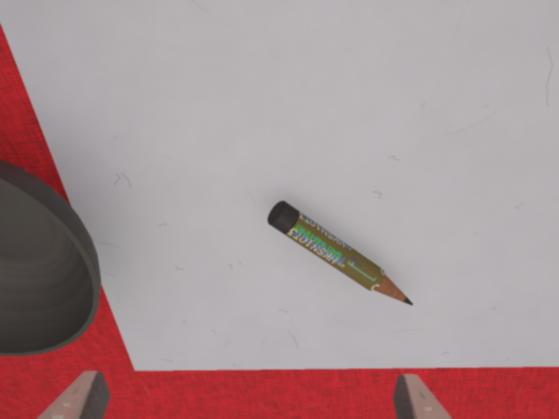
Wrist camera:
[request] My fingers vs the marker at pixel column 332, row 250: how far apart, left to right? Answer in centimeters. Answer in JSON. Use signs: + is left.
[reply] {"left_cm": -3.6}
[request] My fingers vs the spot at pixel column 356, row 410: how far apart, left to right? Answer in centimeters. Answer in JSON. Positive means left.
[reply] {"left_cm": -6.9}
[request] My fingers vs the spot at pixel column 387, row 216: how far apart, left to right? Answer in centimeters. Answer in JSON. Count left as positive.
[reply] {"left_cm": -6.7}
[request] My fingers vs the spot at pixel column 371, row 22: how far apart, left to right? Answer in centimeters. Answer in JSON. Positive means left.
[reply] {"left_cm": -4.7}
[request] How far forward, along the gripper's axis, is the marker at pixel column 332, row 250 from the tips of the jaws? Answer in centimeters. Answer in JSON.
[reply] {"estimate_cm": 11.8}
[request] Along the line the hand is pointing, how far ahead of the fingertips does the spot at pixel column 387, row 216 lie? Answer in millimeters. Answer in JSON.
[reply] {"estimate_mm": 132}
